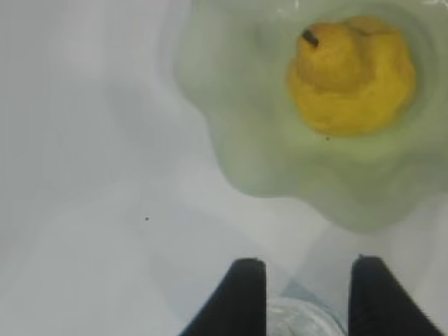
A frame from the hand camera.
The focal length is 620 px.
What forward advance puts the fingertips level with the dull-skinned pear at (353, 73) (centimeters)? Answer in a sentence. The along-axis distance from the fingertips to the dull-skinned pear at (353, 73) works out to 21.3 cm.
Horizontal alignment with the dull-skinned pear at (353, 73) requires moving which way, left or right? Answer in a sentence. The lateral correction needed for the dull-skinned pear at (353, 73) is to the right.
